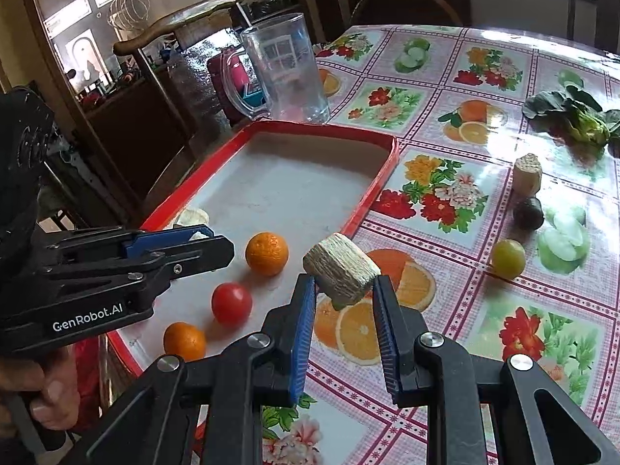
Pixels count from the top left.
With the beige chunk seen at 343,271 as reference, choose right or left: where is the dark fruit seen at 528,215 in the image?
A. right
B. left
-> A.
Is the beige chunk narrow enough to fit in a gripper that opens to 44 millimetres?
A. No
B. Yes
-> B.
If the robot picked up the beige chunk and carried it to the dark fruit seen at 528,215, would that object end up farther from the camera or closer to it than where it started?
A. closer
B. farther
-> B.
